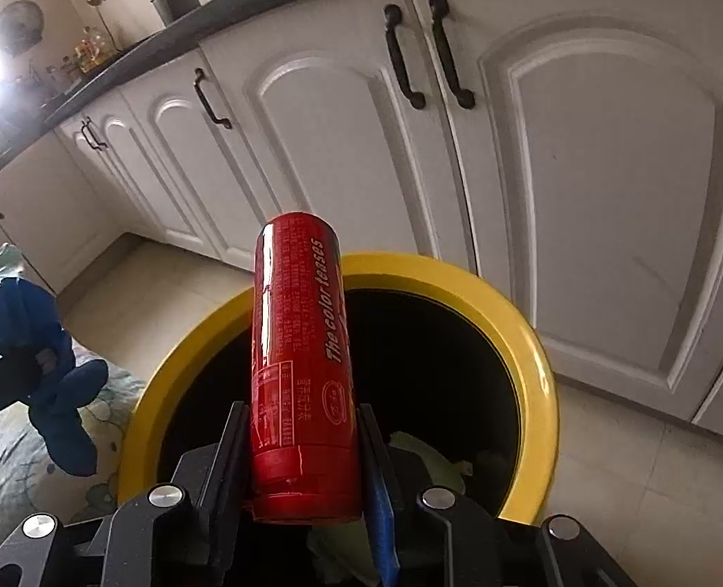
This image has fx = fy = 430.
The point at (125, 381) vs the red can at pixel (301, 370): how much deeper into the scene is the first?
0.203 m
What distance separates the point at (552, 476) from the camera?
0.167 m
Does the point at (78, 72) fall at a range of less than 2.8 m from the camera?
Yes
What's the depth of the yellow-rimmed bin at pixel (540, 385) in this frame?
0.202 m
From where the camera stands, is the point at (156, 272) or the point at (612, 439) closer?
The point at (612, 439)
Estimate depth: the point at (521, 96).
0.378 m
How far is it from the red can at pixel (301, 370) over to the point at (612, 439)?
0.720 m
